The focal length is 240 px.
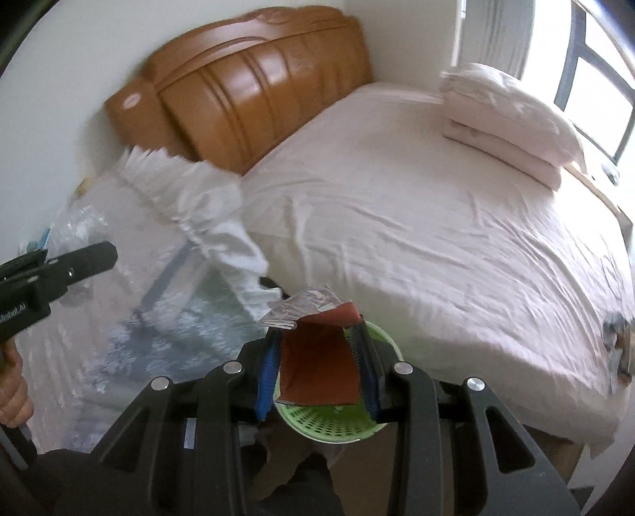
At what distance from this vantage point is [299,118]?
3.111 ft

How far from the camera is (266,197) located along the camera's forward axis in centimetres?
75.3

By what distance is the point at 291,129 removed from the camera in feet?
3.096

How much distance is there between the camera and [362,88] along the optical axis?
1191mm

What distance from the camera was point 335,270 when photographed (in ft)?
1.971

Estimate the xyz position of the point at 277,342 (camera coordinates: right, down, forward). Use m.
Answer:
(-0.017, 0.035, 0.101)

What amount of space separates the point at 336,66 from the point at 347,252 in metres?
1.041

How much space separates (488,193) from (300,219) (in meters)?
0.675

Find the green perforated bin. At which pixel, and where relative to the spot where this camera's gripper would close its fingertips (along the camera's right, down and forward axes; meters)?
(337, 429), offset (0.047, 0.340, 0.327)

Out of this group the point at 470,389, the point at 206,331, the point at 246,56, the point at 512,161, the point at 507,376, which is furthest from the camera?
the point at 512,161

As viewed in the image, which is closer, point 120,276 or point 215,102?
point 120,276

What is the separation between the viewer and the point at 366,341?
0.316 feet

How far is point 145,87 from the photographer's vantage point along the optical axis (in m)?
0.422

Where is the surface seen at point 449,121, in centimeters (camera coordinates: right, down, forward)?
(57.6, -61.1, 82.2)

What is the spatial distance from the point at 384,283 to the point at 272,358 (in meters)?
0.505

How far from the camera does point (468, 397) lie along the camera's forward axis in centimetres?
6.1

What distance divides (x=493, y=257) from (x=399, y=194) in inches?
13.77

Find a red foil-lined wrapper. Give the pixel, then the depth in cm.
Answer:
[318,361], 11.1 cm

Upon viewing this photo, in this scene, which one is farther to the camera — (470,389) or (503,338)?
(503,338)
